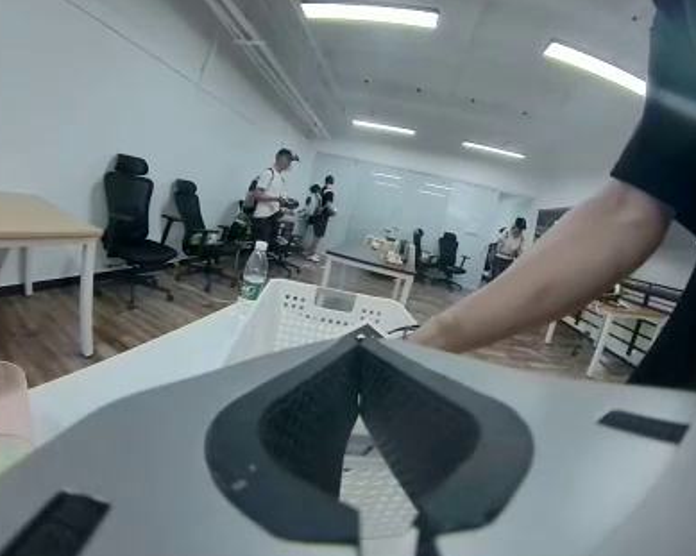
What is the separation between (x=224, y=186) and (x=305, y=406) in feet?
13.160

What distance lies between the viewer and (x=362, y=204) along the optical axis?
5456 millimetres

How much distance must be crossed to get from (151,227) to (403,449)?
3.203 meters

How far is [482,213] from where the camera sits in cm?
517.7

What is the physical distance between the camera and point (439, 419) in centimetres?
6.8

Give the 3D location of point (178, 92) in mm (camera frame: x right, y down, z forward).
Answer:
(-1804, -1824, 2082)

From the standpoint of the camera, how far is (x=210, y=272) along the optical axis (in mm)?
2877

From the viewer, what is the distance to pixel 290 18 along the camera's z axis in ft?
8.305

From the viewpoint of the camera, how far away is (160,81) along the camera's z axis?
181.9 centimetres

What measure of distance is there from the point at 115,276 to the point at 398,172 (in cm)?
501.9

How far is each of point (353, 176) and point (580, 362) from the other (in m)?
4.975

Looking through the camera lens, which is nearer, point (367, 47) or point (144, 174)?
point (144, 174)

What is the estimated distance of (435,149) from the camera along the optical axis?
502.3cm

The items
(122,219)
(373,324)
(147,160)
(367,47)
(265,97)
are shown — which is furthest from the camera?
(265,97)

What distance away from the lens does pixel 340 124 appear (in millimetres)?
5218

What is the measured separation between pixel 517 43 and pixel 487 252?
13.029 ft

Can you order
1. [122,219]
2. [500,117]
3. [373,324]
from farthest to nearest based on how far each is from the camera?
[500,117] > [122,219] > [373,324]

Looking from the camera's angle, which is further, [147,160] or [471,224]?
[471,224]

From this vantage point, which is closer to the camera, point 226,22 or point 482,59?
point 226,22

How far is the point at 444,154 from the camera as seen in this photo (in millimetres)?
5021

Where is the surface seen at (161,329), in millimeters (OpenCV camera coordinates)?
(-1355, 438, 1818)

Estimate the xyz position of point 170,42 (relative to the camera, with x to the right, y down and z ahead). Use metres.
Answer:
(-1.767, -2.158, 1.680)

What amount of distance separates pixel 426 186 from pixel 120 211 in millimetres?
5088
